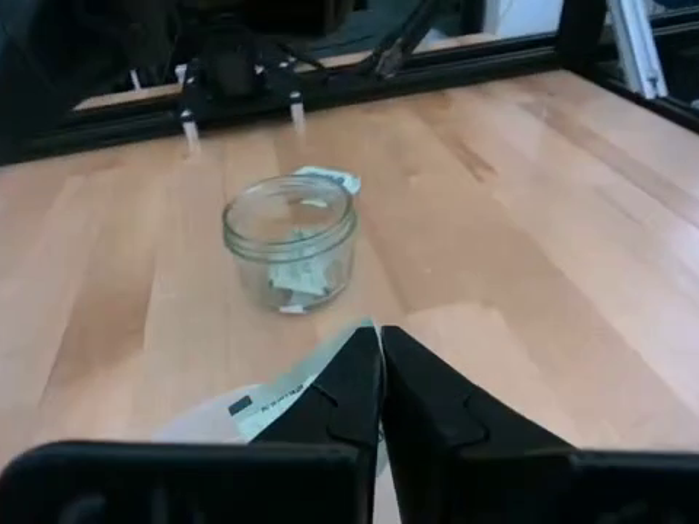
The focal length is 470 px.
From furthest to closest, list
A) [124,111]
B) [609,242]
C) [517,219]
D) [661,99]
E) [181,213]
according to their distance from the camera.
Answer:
1. [124,111]
2. [661,99]
3. [181,213]
4. [517,219]
5. [609,242]

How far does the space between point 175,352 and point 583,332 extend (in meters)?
0.21

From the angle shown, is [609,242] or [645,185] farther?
[645,185]

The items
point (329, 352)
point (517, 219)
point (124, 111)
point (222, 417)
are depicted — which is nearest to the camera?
point (222, 417)

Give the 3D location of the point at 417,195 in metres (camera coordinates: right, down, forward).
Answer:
(0.048, -0.048, 0.346)

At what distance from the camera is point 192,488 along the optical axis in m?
0.04

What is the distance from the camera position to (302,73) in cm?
49.6

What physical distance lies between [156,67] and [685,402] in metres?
0.24

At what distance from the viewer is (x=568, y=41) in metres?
0.51

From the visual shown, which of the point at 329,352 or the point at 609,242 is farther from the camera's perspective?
the point at 609,242

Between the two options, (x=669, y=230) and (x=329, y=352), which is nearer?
(x=329, y=352)

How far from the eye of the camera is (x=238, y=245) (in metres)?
0.24

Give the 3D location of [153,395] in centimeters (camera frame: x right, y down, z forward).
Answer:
(-9.5, 6.4, 22.0)

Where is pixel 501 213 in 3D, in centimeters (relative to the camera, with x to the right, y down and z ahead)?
(10.1, -3.2, 32.1)

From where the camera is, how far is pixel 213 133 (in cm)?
46.3

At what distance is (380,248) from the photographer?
0.30 m

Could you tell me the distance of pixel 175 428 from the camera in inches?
8.09

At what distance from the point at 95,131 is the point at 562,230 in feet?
1.39

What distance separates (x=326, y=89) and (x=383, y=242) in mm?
241

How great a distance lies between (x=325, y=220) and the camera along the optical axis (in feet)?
0.85

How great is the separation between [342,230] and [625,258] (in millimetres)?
165

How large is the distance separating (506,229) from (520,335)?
0.09 metres

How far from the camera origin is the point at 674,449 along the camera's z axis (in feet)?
0.62
